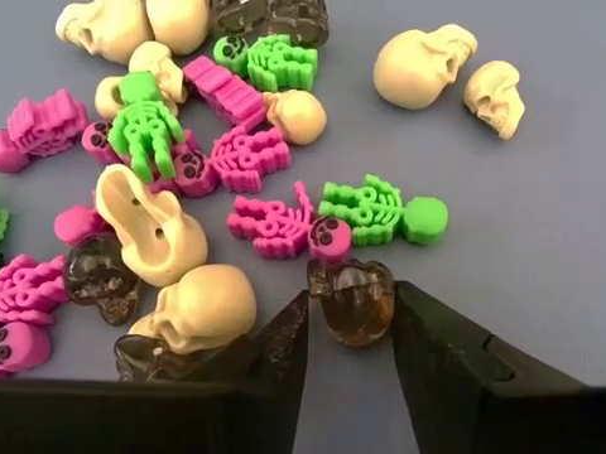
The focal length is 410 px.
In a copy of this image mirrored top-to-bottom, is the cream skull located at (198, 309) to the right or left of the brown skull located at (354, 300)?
left

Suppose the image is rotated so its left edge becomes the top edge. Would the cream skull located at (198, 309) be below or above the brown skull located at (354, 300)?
above

